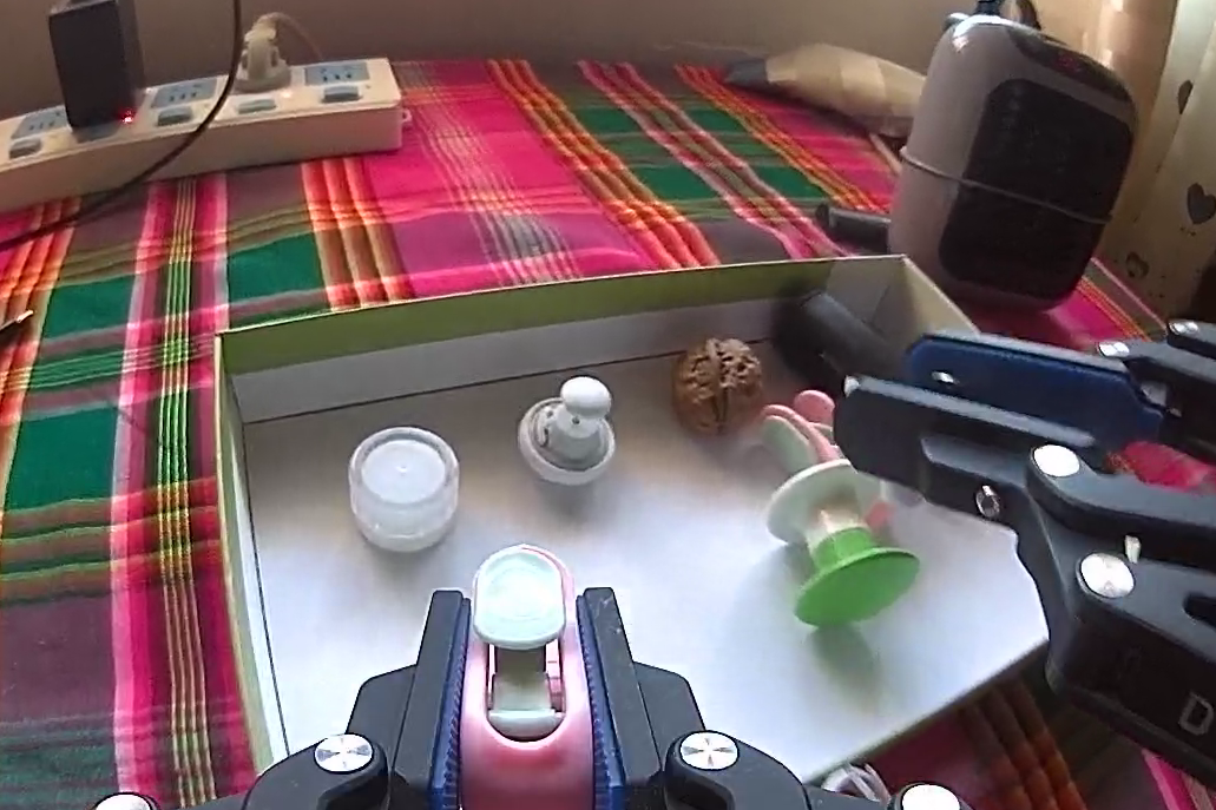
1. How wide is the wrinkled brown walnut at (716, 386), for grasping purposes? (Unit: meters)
0.028 m
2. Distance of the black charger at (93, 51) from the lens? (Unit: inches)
10.4 in
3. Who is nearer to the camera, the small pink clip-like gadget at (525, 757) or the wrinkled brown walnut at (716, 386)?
The small pink clip-like gadget
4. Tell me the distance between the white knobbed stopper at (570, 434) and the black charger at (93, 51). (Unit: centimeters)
28.8 cm
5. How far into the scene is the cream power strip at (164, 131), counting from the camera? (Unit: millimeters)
290 mm
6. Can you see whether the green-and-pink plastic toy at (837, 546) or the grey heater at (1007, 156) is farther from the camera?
The grey heater
